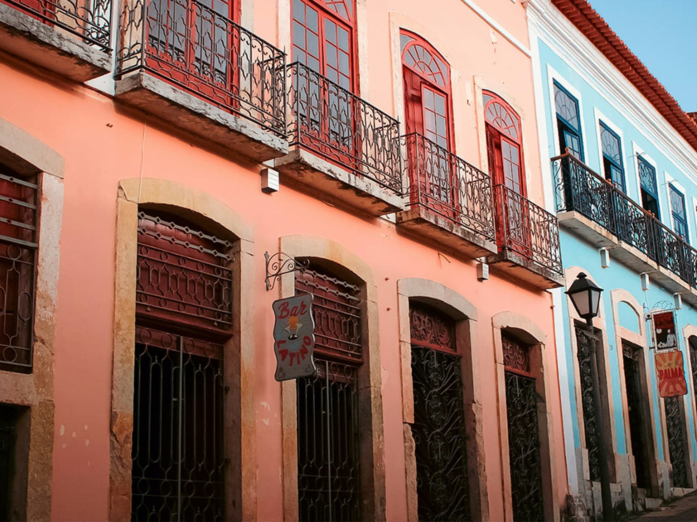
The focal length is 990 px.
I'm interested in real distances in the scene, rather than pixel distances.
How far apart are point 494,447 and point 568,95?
21.8ft

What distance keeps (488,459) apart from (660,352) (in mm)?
6071

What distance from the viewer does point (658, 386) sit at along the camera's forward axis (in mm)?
16075

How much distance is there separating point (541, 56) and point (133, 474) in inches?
396

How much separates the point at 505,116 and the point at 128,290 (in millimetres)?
7644

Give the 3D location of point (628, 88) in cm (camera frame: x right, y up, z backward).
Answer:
(504, 312, -1784)

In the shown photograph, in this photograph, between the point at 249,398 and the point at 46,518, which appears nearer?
the point at 46,518

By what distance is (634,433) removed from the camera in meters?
15.5

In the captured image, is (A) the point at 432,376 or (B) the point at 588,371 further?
(B) the point at 588,371

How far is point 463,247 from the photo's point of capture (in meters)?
11.5

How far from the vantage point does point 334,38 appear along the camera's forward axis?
10.5m

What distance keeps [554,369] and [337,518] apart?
16.4 ft

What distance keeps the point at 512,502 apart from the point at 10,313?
7034mm

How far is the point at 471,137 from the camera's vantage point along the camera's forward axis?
12.5m

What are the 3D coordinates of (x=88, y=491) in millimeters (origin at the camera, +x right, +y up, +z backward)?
(-1764, -1566, -6682)

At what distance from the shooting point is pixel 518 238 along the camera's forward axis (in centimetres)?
1256

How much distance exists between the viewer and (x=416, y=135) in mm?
10864

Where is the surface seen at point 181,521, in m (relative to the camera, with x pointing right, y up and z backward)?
(-1.27, -1.99, -7.51)

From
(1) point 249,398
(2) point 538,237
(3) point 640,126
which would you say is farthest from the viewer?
(3) point 640,126

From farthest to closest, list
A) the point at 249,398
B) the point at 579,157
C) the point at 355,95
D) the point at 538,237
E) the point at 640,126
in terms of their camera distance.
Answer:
the point at 640,126
the point at 579,157
the point at 538,237
the point at 355,95
the point at 249,398

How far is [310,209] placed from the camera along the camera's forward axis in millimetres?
9482

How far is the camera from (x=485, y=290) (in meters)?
12.0

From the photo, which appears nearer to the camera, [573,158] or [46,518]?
[46,518]
